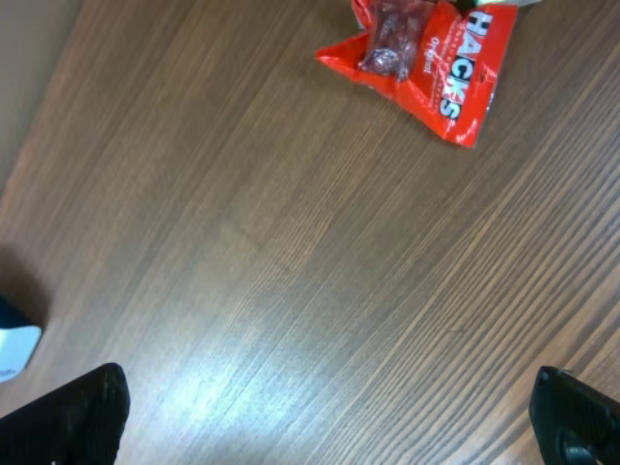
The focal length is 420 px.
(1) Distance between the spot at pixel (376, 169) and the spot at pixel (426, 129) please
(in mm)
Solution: 60
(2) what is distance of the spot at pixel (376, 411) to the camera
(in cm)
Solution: 41.9
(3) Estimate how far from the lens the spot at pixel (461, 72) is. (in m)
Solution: 0.348
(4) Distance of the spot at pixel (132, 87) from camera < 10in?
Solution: No.
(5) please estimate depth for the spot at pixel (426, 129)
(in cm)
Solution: 38.6
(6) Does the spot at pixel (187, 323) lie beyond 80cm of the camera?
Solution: No.
